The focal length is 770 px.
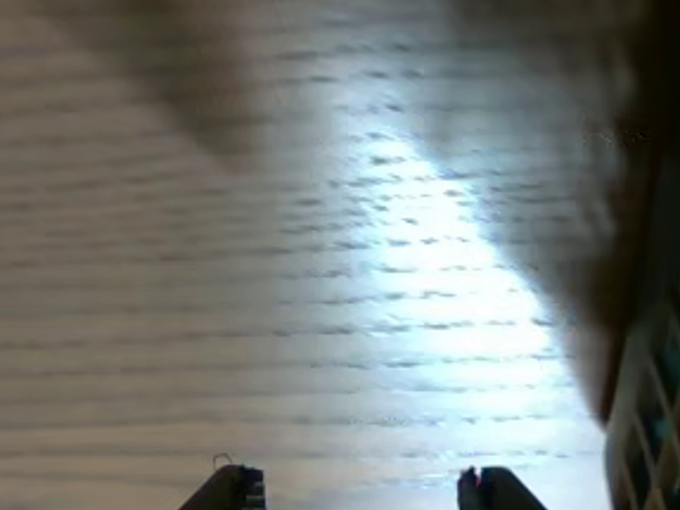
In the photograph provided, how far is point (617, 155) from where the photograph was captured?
0.372 feet

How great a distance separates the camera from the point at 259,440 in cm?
15.3

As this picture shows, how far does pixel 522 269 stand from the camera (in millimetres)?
127

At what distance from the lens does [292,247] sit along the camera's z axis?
0.409 ft

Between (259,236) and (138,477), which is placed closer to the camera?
(259,236)

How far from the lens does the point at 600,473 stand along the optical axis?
0.157 metres

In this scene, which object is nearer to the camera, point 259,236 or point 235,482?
point 235,482

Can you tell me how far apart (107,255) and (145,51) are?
0.120ft

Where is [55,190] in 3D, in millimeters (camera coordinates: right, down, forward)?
(-44, -10, 119)

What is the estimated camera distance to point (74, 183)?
0.118 meters

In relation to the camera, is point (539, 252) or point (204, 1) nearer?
point (204, 1)

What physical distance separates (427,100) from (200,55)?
1.27 inches

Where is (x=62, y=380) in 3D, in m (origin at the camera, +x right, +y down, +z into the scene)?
(-0.051, 0.023, 0.143)

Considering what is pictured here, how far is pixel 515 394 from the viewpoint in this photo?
5.68 inches

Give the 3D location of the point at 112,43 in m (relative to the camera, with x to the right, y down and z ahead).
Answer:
(-0.031, -0.029, 0.104)

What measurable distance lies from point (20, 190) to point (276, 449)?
7.0 centimetres

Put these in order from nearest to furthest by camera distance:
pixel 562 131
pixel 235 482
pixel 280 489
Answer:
1. pixel 235 482
2. pixel 562 131
3. pixel 280 489

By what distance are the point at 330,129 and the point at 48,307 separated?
0.059 metres

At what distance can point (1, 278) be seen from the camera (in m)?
0.129

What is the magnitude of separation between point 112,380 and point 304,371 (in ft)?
0.117

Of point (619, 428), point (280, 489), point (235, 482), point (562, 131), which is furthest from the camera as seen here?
point (280, 489)

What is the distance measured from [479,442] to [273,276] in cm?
5.7

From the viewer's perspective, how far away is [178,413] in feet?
0.487
